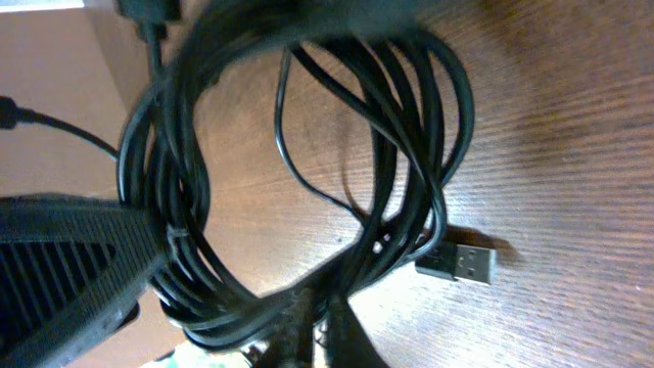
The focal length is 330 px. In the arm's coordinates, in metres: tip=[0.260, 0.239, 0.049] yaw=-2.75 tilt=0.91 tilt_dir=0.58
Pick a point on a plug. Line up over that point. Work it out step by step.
Plug: at (455, 262)
Going straight down, the gripper lands at: (405, 250)
Gap right in the picture ≈ 0.008 m
Gap up in the picture ≈ -0.012 m
Picture right, in the arm's axes = (cos(yaw), sin(yaw)) = (cos(-2.75), sin(-2.75)) = (-0.924, -0.382)
Picture up, in the arm's axes = (-sin(yaw), cos(yaw)) = (0.382, -0.924)
Move = gap right · picture right + gap up · picture up = 0.008 · (-0.924, -0.382) + (-0.012) · (0.382, -0.924) = (-0.012, 0.008) m
Goal = tip + move = (0.260, 0.239) + (-0.012, 0.008) = (0.248, 0.247) m
Distance to move = √((-0.012)² + 0.008²) = 0.014 m
Lined up before moving (within 0.02 m)? 0.014 < 0.02, so yes
